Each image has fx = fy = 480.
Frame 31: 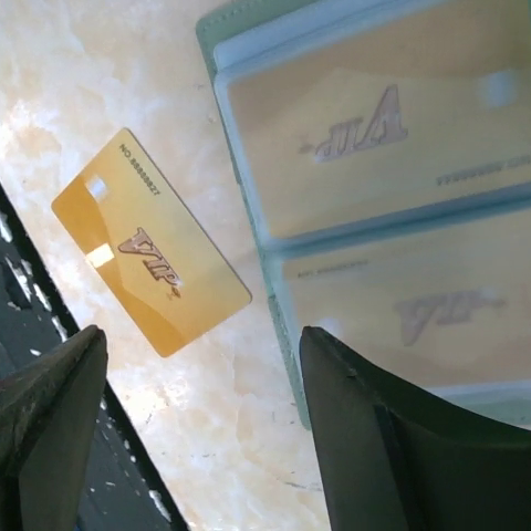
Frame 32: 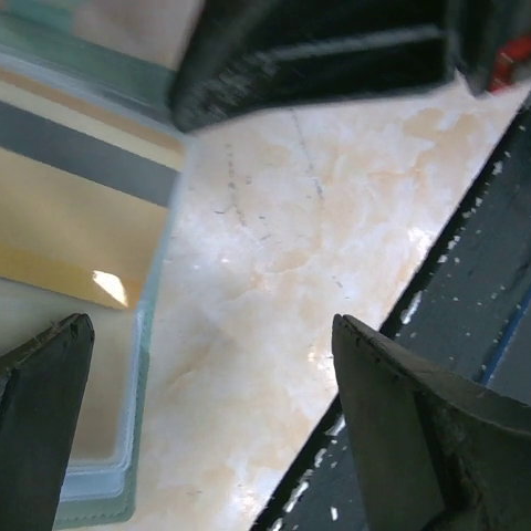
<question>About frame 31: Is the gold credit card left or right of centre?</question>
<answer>right</answer>
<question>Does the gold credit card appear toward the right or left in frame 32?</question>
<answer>left</answer>
